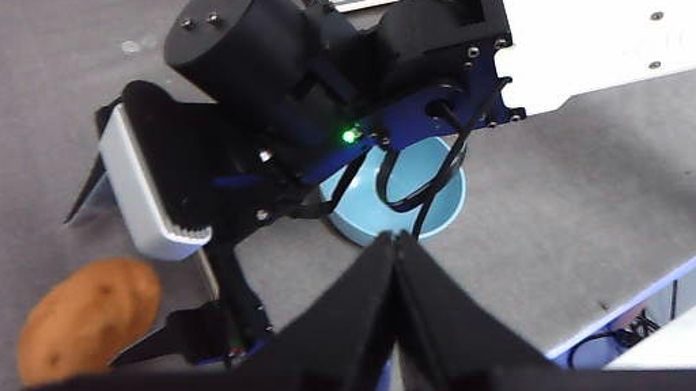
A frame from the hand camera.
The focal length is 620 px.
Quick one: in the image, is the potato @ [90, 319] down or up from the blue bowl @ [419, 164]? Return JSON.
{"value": "down"}

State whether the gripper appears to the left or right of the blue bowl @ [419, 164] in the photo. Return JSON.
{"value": "left"}

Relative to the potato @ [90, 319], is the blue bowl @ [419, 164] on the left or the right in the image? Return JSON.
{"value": "right"}

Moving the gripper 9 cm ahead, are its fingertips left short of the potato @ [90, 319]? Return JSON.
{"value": true}

